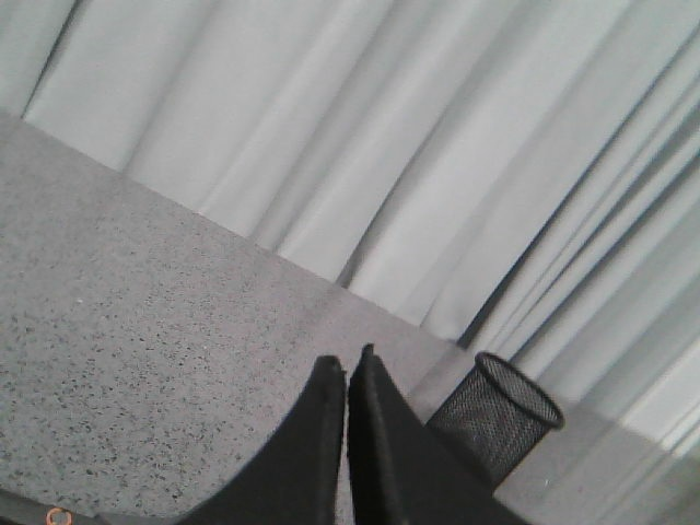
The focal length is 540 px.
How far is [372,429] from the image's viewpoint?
0.275 feet

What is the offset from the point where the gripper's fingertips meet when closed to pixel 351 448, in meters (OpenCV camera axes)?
(0.001, 0.007, -0.013)

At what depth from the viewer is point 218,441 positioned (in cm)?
33.5

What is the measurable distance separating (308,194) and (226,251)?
13.2cm

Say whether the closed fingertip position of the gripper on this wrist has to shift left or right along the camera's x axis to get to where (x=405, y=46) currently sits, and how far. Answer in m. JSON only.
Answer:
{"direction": "right", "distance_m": 0.062}

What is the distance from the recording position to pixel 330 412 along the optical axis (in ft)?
0.286

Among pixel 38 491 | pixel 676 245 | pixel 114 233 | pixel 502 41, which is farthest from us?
pixel 676 245

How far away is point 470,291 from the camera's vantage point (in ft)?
2.647

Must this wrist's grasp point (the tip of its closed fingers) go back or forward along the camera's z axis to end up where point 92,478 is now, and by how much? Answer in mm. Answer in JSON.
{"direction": "forward", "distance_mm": 145}

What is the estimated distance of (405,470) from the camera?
0.072 m

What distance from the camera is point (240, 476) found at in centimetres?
7.0

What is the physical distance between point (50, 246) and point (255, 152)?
24.5 cm

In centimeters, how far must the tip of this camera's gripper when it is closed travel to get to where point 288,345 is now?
38.5

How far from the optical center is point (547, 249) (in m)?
0.785

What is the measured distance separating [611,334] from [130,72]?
793mm

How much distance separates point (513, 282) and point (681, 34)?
38.8 cm

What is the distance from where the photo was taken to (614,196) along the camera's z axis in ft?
2.530

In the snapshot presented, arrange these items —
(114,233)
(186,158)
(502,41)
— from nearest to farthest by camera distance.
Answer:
(114,233) < (186,158) < (502,41)

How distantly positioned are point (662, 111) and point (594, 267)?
0.256 metres

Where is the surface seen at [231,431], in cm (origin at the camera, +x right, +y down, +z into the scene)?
(-7.7, 12.2, 34.8)

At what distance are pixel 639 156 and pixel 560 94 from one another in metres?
0.184

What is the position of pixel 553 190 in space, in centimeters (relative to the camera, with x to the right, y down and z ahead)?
(28.5, -7.0, 76.1)

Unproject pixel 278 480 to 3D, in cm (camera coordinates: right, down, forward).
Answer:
(-0.9, 3.0, 6.9)

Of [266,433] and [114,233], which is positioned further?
[114,233]

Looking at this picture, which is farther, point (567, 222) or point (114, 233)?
point (567, 222)

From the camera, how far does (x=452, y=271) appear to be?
748 mm

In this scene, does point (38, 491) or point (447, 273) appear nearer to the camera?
point (38, 491)
